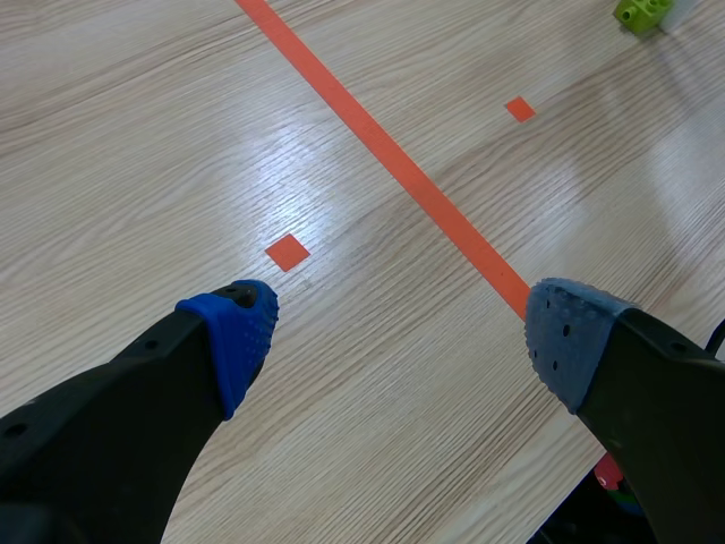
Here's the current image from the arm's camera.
Question: Tell me: the surface at (116, 297) or the surface at (309, 180), which is nearer the camera?
Answer: surface at (116, 297)

Question: How far are the surface at (93, 132) and the surface at (116, 297) from each other? Measure in cm. No need to be exact.
Answer: 12

Question: The surface at (564, 230) — depth? Measure in cm. No need to be exact.
Answer: 30

